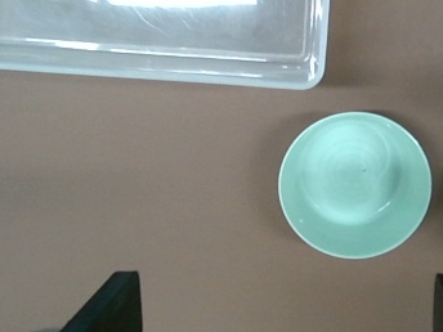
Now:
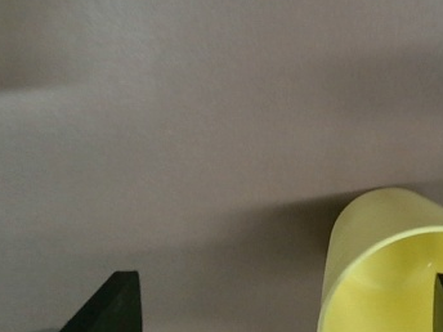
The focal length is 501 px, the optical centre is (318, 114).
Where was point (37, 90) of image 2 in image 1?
[357, 91]
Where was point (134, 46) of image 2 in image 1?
[412, 74]
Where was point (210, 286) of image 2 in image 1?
[430, 208]
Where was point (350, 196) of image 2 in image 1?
out of view
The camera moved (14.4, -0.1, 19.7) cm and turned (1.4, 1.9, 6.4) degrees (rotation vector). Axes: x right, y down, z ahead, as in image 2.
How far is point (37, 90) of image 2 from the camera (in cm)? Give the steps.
Match in image 1: (357, 91)
Lens distortion: small
Corrected for the turn = (357, 91) rotated by (-1.4, -1.9, -6.4) degrees = (338, 100)
Parallax in x = 338 − 37 = 301 px
Pixels from centre = 338 − 318 = 20 px
Depth = (focal length × move right − pixels from centre × move ahead) / parallax = (501 × 14.4 − 20 × 19.7) / 301 = (7214.4 − 394) / 301 = 6820.4 / 301 = 22.7 cm
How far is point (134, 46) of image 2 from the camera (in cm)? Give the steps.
Match in image 1: (412, 74)
Lens distortion: small
Corrected for the turn = (412, 74) rotated by (-1.4, -1.9, -6.4) degrees = (390, 77)
Parallax in x = 390 − 134 = 256 px
Pixels from centre = 390 − 318 = 72 px
Depth = (focal length × move right − pixels from centre × move ahead) / parallax = (501 × 14.4 − 72 × 19.7) / 256 = (7214.4 − 1418.4) / 256 = 5796 / 256 = 22.6 cm
